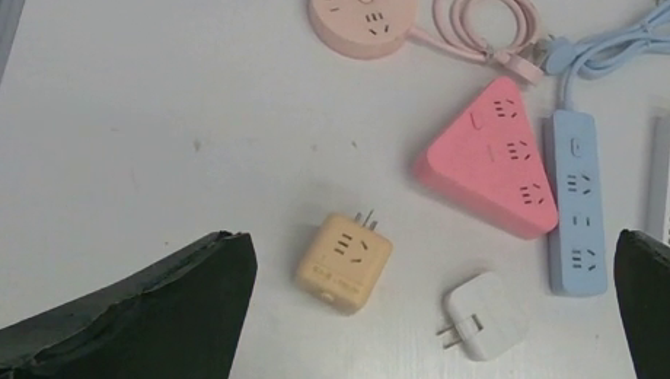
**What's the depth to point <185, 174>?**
About 55.1 cm.

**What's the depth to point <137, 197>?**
About 54.2 cm.

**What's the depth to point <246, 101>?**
About 57.7 cm.

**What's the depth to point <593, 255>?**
About 53.3 cm.

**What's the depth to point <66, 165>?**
About 54.5 cm.

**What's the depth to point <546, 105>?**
About 60.6 cm.

